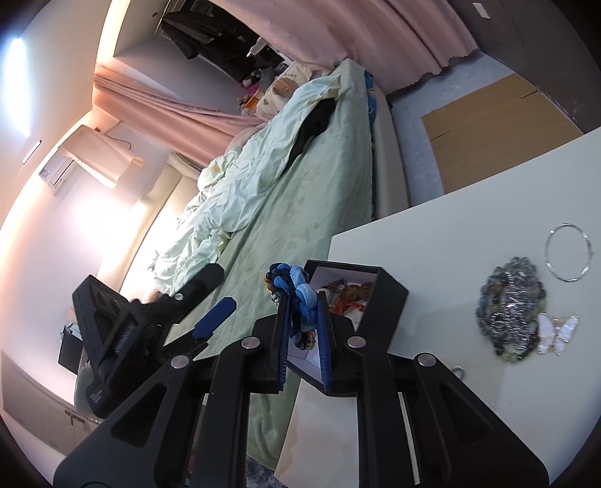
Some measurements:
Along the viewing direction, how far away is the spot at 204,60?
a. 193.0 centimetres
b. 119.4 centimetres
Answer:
a. 193.0 centimetres
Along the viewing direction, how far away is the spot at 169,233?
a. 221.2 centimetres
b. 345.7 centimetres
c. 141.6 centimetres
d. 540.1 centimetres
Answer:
c. 141.6 centimetres
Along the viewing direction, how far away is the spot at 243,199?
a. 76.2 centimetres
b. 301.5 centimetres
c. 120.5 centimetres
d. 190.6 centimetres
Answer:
a. 76.2 centimetres
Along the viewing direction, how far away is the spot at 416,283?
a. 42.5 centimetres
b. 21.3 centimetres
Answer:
b. 21.3 centimetres
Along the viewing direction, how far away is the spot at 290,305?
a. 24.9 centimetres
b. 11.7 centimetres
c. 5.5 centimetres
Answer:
b. 11.7 centimetres
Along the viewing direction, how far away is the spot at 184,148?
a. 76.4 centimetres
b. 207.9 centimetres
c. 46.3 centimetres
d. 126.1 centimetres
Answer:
b. 207.9 centimetres
